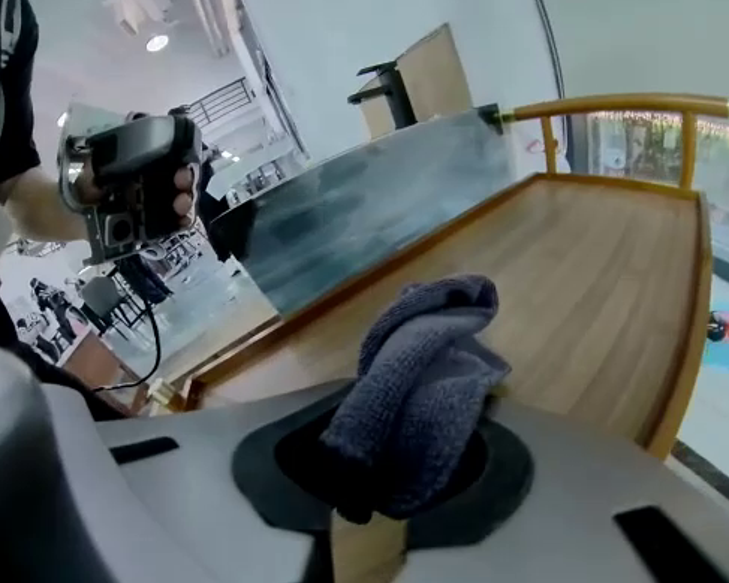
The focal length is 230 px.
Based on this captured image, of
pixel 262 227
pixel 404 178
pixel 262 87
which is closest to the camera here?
pixel 262 227

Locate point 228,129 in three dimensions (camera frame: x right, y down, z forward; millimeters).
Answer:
(-3673, -4085, 4621)

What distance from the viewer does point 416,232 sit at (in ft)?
1.18

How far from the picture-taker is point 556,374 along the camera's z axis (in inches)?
4.37

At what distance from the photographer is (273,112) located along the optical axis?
419.5cm

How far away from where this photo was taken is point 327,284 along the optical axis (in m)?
0.35

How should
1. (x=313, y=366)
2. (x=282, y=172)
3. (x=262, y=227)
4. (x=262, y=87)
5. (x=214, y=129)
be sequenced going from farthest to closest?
(x=214, y=129)
(x=262, y=87)
(x=282, y=172)
(x=262, y=227)
(x=313, y=366)

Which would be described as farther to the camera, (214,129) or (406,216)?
(214,129)

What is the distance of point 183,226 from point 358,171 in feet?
0.72

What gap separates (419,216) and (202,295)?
2581 mm

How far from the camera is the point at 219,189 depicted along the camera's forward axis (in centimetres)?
134.7

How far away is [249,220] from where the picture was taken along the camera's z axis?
266 millimetres

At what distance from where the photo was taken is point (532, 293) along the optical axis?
165 millimetres

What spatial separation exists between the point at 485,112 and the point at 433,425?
1.533ft

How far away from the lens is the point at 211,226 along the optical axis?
25.1 centimetres

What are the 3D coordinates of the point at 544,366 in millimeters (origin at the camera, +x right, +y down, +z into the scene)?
(115, 53, 119)

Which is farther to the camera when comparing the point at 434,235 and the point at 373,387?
the point at 434,235

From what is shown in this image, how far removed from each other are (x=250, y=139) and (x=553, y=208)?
689.8 cm

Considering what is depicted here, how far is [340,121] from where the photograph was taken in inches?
42.49

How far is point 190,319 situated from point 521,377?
97.57 inches

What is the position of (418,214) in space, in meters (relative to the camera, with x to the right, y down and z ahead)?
(0.087, -0.126, 0.346)

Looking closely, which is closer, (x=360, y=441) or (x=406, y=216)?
(x=360, y=441)

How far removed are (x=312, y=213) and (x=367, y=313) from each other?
0.508 feet
